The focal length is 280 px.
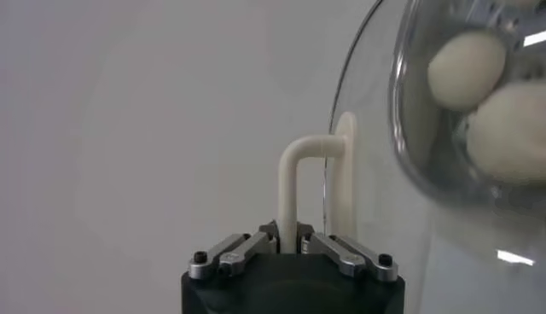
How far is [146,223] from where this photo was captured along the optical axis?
20.75 inches

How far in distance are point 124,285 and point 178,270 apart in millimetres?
104

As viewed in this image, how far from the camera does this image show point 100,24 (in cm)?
52.3

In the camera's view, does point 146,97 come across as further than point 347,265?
Yes

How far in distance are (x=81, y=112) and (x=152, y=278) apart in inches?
13.44

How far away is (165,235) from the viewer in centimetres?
52.9

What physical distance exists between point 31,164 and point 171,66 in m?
0.322

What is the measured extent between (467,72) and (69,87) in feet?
2.062

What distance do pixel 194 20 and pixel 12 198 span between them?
1.581 ft

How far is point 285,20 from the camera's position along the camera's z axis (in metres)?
0.532

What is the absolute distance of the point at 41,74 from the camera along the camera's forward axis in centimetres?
52.7

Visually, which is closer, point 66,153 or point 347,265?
point 347,265

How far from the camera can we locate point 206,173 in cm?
53.0

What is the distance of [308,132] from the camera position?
53.8 centimetres

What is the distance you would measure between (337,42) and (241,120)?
0.238 metres

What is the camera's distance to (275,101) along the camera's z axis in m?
0.534

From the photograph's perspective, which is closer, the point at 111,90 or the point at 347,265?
the point at 347,265

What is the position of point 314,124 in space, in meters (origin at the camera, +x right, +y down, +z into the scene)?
(0.077, -0.065, 0.538)

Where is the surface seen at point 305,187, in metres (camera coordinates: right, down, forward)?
(0.061, 0.056, 0.544)

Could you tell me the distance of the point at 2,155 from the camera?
0.525 metres

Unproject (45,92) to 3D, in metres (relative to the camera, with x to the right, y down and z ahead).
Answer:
(-0.433, -0.124, 0.526)
